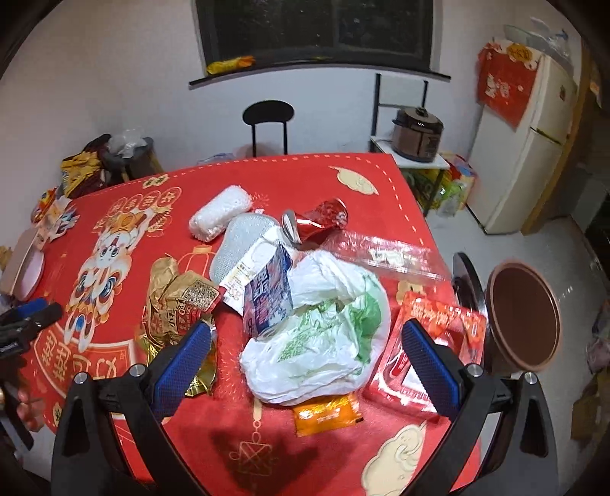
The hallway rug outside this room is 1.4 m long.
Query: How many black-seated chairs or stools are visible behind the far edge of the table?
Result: Just one.
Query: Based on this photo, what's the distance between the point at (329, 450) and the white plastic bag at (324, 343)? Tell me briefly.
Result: Around 14.6 centimeters.
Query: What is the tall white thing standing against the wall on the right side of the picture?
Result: It is a white refrigerator.
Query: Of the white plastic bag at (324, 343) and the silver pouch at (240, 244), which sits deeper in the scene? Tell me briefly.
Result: The silver pouch, I'd say.
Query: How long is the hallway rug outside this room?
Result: The hallway rug is 1.4 m long.
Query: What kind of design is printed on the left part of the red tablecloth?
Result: It has a cartoon animal character with festive gold Chinese-style lettering.
